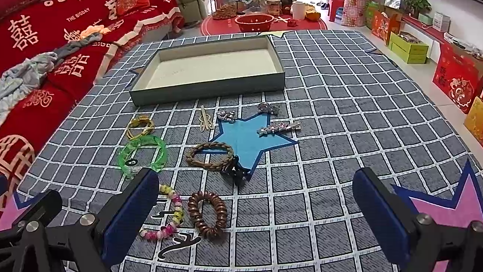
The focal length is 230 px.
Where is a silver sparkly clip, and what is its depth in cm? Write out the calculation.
Location: (280, 126)
Edges: (256, 131), (301, 124)
Apparent size = √((301 - 256)² + (131 - 124)²) = 46 px
Physical size ≈ 6.4 cm
Depth = focal length · physical size / apparent size = 230 · 6.4 / 46 = 32.0 cm
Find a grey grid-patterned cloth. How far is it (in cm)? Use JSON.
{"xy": [299, 245], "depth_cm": 18.9}
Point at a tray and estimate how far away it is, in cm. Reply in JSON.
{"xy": [234, 66], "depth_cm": 50.0}
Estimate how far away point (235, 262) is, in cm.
17.8
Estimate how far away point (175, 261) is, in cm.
17.7
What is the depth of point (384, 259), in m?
0.159
